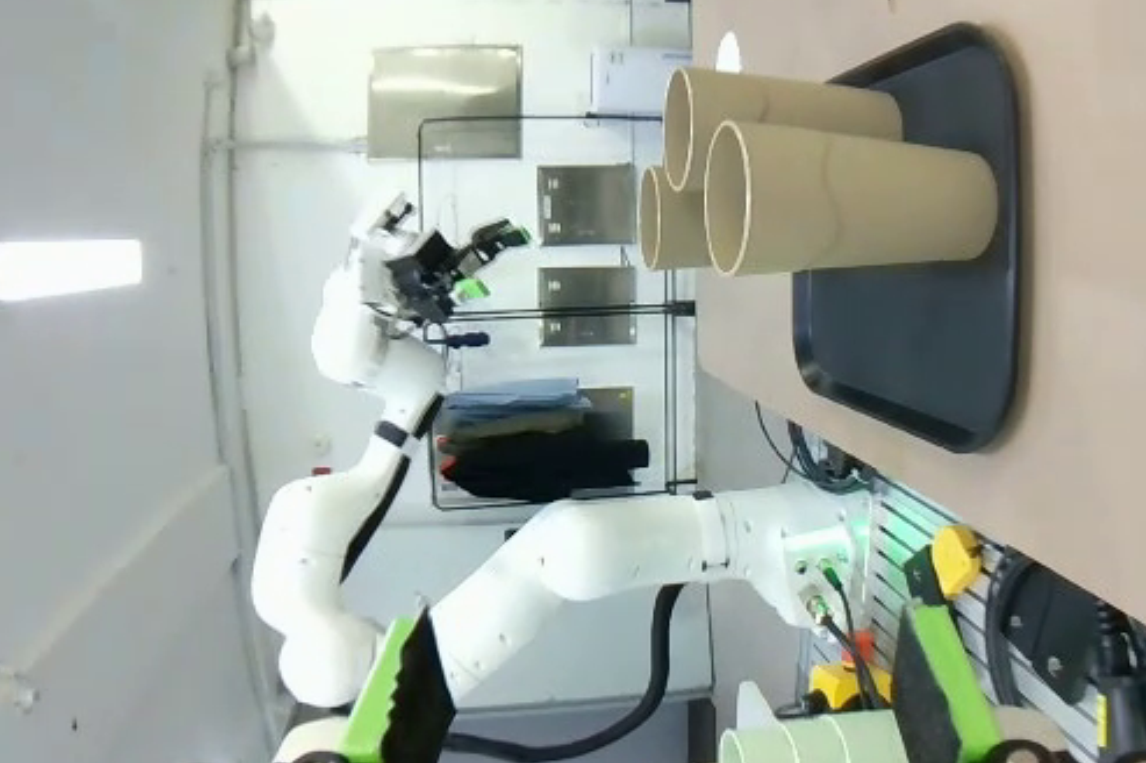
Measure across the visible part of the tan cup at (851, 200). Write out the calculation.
True span ≈ 7.1 cm
Edge pixels: (846, 266), (857, 139)
Span in pixels = √((857 - 846)² + (266 - 139)²) = 127 px
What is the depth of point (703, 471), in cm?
423.3
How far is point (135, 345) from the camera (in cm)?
289.4
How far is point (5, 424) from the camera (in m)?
1.948
